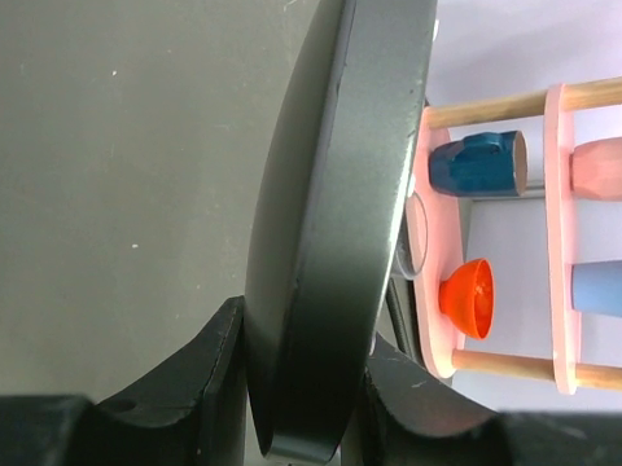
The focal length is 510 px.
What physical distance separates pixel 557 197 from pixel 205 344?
0.56 m

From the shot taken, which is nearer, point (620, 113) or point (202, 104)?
point (202, 104)

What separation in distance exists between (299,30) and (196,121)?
17.9cm

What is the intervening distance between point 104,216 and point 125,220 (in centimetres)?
1.5

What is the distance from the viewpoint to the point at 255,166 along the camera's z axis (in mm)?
421

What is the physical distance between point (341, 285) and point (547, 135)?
571 mm

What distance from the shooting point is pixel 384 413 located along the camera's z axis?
0.07m

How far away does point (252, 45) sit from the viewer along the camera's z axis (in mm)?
421

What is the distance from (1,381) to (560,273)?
1.869 ft

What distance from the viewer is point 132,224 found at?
315 millimetres

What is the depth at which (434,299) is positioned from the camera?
2.327ft

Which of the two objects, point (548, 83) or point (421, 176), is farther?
point (548, 83)

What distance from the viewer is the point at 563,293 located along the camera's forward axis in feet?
1.98

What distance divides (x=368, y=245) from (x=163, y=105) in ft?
0.97

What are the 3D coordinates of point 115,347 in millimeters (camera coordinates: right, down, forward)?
(-119, 70, 301)

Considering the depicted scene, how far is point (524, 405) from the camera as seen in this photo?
844 mm

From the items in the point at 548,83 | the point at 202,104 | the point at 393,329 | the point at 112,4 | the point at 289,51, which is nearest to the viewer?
the point at 112,4

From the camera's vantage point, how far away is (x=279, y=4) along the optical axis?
45.6cm

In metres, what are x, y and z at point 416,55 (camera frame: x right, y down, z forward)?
(0.016, -0.027, 0.078)

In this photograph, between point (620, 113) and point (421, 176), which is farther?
point (620, 113)

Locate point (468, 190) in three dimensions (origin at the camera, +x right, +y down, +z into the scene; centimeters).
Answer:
(20.4, -5.4, 66.7)

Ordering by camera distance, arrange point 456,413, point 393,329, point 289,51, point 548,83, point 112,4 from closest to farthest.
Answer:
point 456,413, point 112,4, point 289,51, point 393,329, point 548,83

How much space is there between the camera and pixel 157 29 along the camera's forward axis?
1.101 feet
